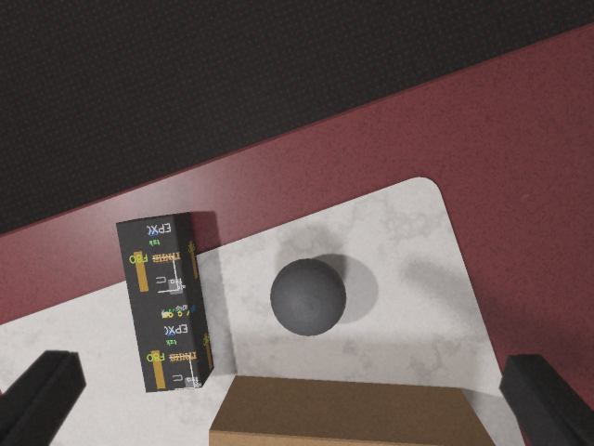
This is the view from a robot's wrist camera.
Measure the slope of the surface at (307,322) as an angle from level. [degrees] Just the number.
23
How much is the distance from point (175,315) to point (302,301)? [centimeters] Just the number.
8
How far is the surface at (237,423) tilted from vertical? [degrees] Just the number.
0
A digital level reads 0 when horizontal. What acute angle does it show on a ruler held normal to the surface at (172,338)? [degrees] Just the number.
90
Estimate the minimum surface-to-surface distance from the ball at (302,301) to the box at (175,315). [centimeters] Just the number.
5
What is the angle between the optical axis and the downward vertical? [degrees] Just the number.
8
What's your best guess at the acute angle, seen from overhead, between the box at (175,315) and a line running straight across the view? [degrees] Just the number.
82
